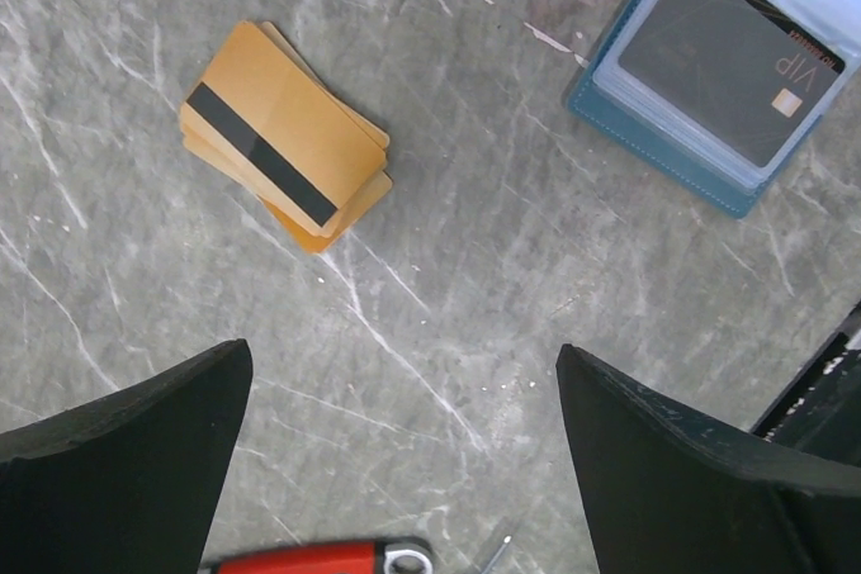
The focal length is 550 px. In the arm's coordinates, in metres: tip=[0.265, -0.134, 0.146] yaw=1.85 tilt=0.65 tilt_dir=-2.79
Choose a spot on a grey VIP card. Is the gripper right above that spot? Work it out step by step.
Grey VIP card: at (719, 53)
Going straight down, the gripper lands at: (429, 264)
Gap right in the image: about 0.125 m
Gap up in the image: about 0.099 m
Image right, in the arm's axes = (cos(yaw), sin(yaw)) = (cos(1.85), sin(1.85)) = (-0.276, 0.961)
Image up, in the arm's axes = (-sin(yaw), cos(yaw)) = (-0.961, -0.276)
Move = gap right * image right + gap up * image up = 0.125 * (-0.276, 0.961) + 0.099 * (-0.961, -0.276) = (-0.130, 0.093) m
Target = tip + move = (0.265, -0.134) + (-0.130, 0.093) = (0.135, -0.041) m
Distance to move = sqrt((-0.130)^2 + 0.093^2) = 0.160 m
Lined up (within 0.02 m)? 0.160 >= 0.02, so no
